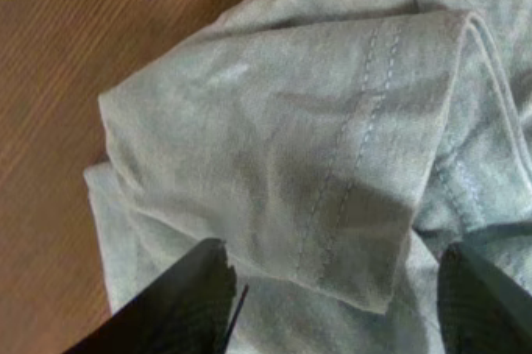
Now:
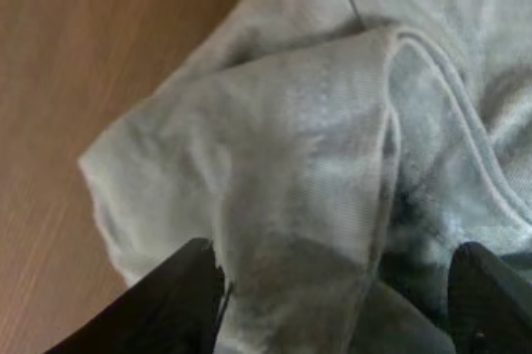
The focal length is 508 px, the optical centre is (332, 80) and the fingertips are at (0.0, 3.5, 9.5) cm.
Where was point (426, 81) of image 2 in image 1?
[475, 64]
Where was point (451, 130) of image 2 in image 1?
[489, 108]
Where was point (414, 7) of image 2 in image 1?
[465, 0]
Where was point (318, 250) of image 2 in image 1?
[373, 195]
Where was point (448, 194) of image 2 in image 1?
[476, 163]
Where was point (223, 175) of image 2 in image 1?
[277, 123]
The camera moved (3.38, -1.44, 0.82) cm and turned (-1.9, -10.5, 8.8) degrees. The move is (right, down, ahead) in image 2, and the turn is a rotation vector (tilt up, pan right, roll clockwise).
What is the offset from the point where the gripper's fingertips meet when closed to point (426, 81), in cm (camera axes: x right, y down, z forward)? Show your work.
Match in image 1: (475, 64)
Lens distortion: small
With the camera's turn undone = (475, 64) rotated by (1.9, 10.5, -8.8) degrees = (576, 15)
Parallax in x = 576 − 426 = 150 px
Pixels from centre = 576 − 332 = 244 px
Depth = (focal length × move right − pixels from centre × move ahead) / parallax = (508 × 3.38 − 244 × 0.82) / 150 = (1717.04 − 200.08) / 150 = 1516.96 / 150 = 10.1 cm
Right of the camera = (x − centre x) × depth / focal length = (426 − 332) × 10.1 / 508 = 1.9 cm
Down from the camera = (y − centre y) × depth / focal length = (81 − 80) × 10.1 / 508 = 0.0 cm
From the fingertips = (right, down, depth) − fingertips = (1.9, 0.0, 10.1) − (0.0, 3.5, 9.5) = (1.9, -3.5, 0.6) cm
Between the fingers? no
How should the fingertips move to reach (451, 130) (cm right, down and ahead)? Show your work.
Match in image 1: (489, 108)
Lens distortion: small
With the camera's turn undone = (489, 108) rotated by (1.9, 10.5, -8.8) degrees = (599, 59)
Parallax in x = 599 − 451 = 148 px
Pixels from centre = 599 − 332 = 267 px
Depth = (focal length × move right − pixels from centre × move ahead) / parallax = (508 × 3.38 − 267 × 0.82) / 148 = (1717.04 − 218.94) / 148 = 1498.1 / 148 = 10.1 cm
Right of the camera = (x − centre x) × depth / focal length = (451 − 332) × 10.1 / 508 = 2.4 cm
Down from the camera = (y − centre y) × depth / focal length = (130 − 80) × 10.1 / 508 = 1.0 cm
From the fingertips = (right, down, depth) − fingertips = (2.4, 1.0, 10.1) − (0.0, 3.5, 9.5) = (2.4, -2.5, 0.6) cm
Between the fingers? no
